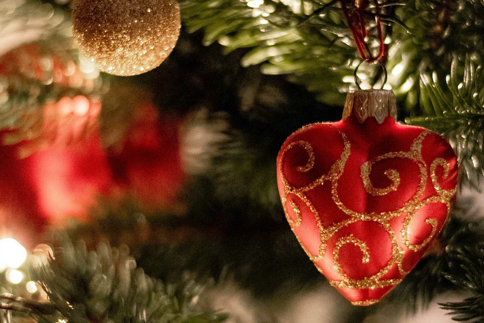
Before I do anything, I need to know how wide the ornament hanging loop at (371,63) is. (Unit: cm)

1.0 cm

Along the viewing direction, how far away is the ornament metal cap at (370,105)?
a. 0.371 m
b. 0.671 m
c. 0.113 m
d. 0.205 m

d.

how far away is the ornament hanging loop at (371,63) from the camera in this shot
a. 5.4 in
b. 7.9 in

b.

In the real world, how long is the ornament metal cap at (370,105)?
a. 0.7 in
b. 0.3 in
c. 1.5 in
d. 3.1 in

a.

